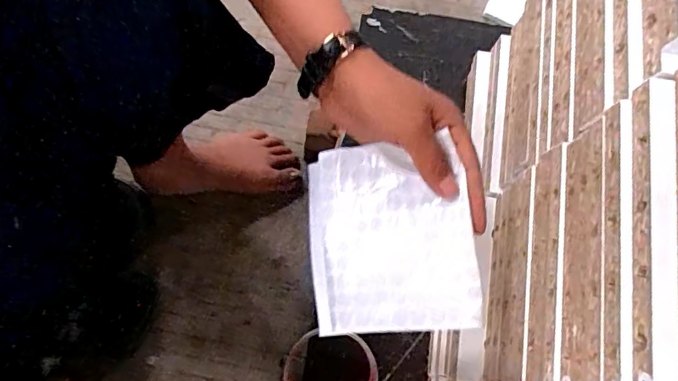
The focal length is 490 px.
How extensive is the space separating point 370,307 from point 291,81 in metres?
0.44

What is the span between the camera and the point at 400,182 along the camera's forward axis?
1.079 feet

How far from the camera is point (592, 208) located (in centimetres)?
27.5

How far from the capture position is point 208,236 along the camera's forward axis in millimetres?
625

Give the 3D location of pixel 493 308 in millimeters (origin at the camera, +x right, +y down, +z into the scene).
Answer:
(129, 98, 411)

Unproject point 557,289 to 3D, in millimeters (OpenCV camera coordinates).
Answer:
(133, 60, 300)

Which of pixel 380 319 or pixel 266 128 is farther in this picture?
pixel 266 128

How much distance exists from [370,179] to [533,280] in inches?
5.13

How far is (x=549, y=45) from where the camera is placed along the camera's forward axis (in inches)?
14.59

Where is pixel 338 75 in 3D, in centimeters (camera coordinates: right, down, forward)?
(0.0, -6.8, 29.2)

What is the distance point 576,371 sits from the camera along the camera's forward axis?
0.27 meters

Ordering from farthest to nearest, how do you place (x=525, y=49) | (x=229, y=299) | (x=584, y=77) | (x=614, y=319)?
(x=229, y=299) → (x=525, y=49) → (x=584, y=77) → (x=614, y=319)

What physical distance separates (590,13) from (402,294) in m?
0.21

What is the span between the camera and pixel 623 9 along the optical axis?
28.1 centimetres

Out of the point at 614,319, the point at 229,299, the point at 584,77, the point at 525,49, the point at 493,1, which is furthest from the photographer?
the point at 493,1

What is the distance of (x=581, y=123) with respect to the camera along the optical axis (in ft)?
1.00

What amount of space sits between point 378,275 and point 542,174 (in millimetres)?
137

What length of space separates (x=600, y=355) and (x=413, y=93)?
17.2cm

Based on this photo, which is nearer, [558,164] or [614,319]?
[614,319]

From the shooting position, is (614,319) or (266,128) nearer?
(614,319)

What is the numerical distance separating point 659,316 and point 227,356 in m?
0.50

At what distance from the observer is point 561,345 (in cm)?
28.7

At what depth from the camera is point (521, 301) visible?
1.162 ft
